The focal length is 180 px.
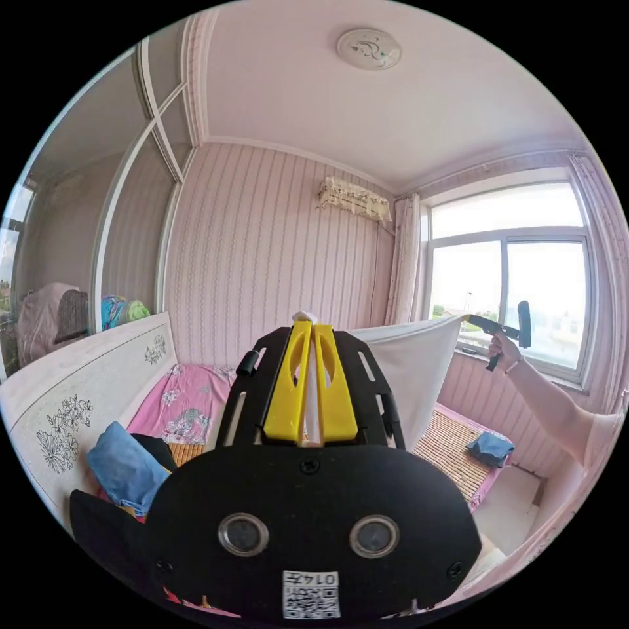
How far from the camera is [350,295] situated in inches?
94.51

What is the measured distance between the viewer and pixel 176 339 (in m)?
1.627

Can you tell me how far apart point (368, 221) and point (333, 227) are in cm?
61.2

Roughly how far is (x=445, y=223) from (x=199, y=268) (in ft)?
11.082

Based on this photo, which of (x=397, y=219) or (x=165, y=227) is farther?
(x=397, y=219)

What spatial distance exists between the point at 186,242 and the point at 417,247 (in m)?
2.898

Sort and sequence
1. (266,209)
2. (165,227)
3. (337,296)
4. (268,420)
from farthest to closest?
(337,296), (266,209), (165,227), (268,420)

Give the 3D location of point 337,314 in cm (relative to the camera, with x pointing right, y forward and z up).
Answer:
(25.7, 236.3, 9.2)

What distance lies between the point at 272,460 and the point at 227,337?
2074mm

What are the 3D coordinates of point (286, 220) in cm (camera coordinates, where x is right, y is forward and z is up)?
(-34.4, 189.7, 113.9)

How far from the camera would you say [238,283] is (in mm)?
1823

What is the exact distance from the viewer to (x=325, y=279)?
7.277 feet

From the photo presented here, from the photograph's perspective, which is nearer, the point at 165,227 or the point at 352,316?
the point at 165,227

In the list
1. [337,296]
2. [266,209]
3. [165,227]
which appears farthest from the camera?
[337,296]

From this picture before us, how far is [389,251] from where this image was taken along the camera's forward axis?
2.591m

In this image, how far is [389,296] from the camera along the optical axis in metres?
2.611

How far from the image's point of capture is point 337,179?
1.934 meters

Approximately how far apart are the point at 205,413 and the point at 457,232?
3546mm

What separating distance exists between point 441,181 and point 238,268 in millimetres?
3063

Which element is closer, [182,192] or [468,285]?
[182,192]

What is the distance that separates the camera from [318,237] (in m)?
2.089

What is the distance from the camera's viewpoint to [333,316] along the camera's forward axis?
235.1 cm

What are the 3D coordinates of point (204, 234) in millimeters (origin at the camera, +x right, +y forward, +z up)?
(-1166, 1577, 898)
